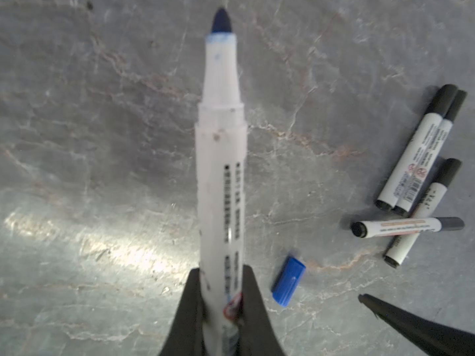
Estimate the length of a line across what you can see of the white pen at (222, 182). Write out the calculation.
Actual size ≈ 1.2 cm
Edges: (197, 182), (243, 182)
Size in pixels = 243 − 197 = 46 px
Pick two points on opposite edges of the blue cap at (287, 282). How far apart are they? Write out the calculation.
Actual size ≈ 3.7 cm
Edges: (278, 302), (298, 260)
Size in pixels = √((298 − 278)² + (302 − 260)²) = 47 px
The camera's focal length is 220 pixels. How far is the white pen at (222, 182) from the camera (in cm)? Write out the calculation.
Distance from the camera = focal length × actual size ÷ size in pixels = 220 × 1.2 ÷ 46 = 5.7 cm
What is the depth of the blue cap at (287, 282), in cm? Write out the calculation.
Distance from the camera = focal length × actual size ÷ size in pixels = 220 × 3.7 ÷ 47 = 17.3 cm
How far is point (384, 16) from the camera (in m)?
0.184
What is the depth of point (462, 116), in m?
0.261
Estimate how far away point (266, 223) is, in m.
0.174
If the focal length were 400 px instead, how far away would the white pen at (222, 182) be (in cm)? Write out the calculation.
Distance from the camera = focal length × actual size ÷ size in pixels = 400 × 1.2 ÷ 46 = 10.4 cm
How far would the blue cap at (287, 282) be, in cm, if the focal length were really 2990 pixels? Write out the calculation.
Distance from the camera = focal length × actual size ÷ size in pixels = 2990 × 3.7 ÷ 47 = 235.4 cm
